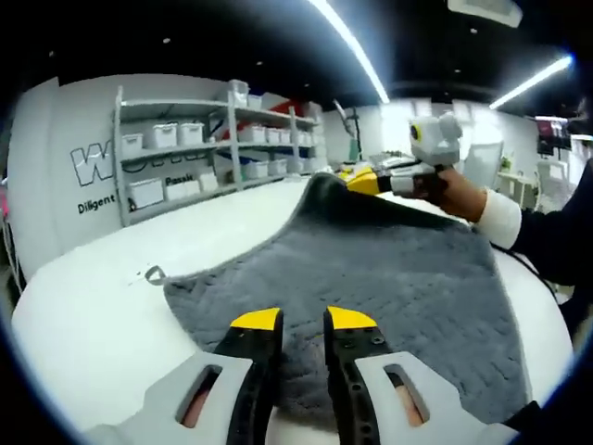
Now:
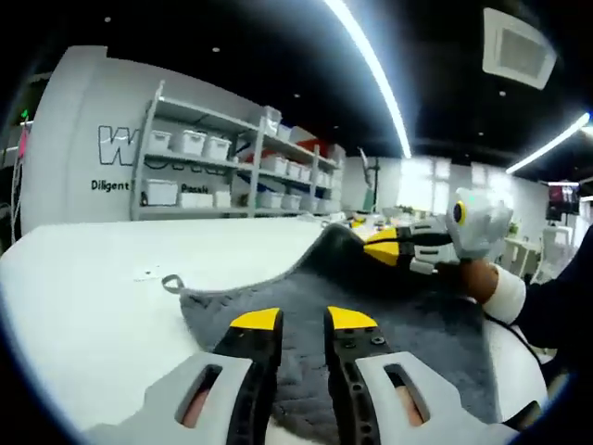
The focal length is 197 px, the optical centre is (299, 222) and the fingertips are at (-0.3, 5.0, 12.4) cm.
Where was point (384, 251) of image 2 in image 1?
[364, 179]
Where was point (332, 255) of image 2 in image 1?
[320, 205]
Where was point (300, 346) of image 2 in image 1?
[291, 313]
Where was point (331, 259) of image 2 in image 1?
[319, 210]
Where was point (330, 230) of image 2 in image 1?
[314, 180]
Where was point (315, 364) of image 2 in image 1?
[309, 333]
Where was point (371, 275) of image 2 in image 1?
[361, 215]
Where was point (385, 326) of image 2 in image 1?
[386, 278]
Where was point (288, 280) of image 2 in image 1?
[277, 244]
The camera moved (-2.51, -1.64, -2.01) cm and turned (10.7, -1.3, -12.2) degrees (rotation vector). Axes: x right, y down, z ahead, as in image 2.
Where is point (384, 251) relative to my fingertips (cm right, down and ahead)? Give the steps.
In image 1: (364, 179)
Lens distortion: too large to triangulate
Estimated depth ~ 22.4 cm
Right of the camera ~ 10.4 cm
Down from the camera ~ 3.6 cm
From the fingertips = (right, down, depth) - fingertips = (10.4, 3.6, 22.4) - (-0.3, 5.0, 12.4) = (10.7, -1.4, 10.0) cm
Between the fingers? no
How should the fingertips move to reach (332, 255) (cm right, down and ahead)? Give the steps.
In image 1: (320, 205)
Lens distortion: small
Without the rotation = (320, 205) rotated by (-10.7, 1.3, 12.2) degrees = (324, 247)
Disparity in x = 324 - 332 = -8 px, too small to triangulate
Estimated depth ~ 28.6 cm
Right of the camera = (x - centre x) * depth / focal length = (332 - 299) * 28.6 / 197 = 4.8 cm
Down from the camera = (y - centre y) * depth / focal length = (255 - 222) * 28.6 / 197 = 4.8 cm
From the fingertips = (right, down, depth) - fingertips = (4.8, 4.8, 28.6) - (-0.3, 5.0, 12.4) = (5.1, -0.2, 16.2) cm
Between the fingers? no
